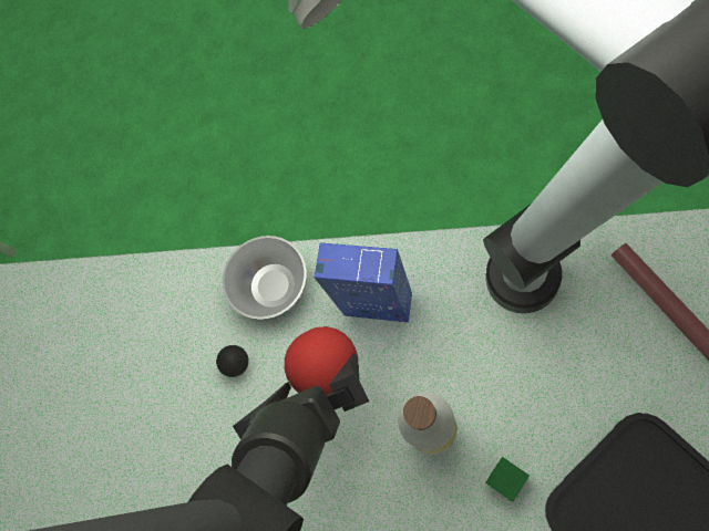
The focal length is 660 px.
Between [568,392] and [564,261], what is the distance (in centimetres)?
17.0

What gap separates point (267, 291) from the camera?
0.921 m

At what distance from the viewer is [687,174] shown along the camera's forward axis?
315mm

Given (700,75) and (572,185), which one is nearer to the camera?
(700,75)

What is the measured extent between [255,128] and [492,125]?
0.671m

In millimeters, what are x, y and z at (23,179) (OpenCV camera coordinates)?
(-998, -259, 1996)

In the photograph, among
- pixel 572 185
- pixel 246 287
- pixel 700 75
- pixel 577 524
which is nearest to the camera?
pixel 700 75

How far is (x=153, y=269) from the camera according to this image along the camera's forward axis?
38.03 inches

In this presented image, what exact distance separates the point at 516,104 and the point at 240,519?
5.153ft

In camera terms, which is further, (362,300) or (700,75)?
(362,300)

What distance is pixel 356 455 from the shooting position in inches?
32.94

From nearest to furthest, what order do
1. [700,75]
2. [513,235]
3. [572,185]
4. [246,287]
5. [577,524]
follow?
[700,75] < [572,185] < [513,235] < [577,524] < [246,287]

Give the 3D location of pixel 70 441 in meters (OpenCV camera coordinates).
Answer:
(-0.389, 0.242, 0.907)

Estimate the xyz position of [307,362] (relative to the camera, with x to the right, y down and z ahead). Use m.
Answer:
(-0.048, 0.100, 0.680)

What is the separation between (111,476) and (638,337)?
70.6 centimetres

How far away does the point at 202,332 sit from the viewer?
0.923 meters

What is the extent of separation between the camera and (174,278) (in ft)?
3.136

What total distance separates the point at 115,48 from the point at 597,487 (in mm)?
1926

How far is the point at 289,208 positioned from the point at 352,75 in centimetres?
43.9

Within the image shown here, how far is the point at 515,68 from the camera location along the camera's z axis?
5.999ft

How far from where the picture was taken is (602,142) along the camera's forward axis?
1.316 feet

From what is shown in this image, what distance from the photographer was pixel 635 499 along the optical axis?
2.511 feet

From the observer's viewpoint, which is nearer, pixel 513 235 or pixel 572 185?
pixel 572 185
